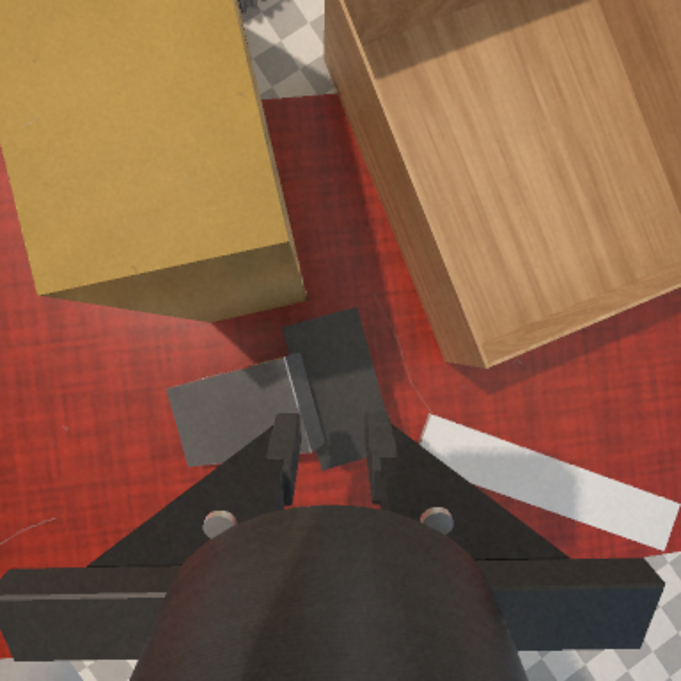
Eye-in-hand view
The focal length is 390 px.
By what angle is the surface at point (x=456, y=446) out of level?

around 0°

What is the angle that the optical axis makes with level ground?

around 87°

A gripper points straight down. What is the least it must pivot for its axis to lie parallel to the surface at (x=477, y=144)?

around 90°

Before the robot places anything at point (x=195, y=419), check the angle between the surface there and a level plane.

around 30°

